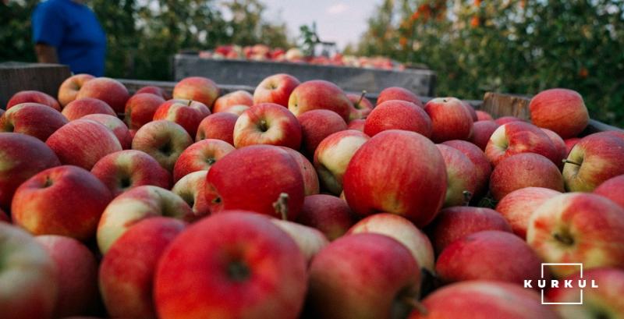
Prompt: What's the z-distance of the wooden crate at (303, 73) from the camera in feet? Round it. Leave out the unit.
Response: 9

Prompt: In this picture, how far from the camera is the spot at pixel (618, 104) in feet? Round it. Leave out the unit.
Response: 8

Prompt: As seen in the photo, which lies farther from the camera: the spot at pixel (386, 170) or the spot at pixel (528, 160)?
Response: spot at pixel (528, 160)

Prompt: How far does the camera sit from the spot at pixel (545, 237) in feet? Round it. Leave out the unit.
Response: 3

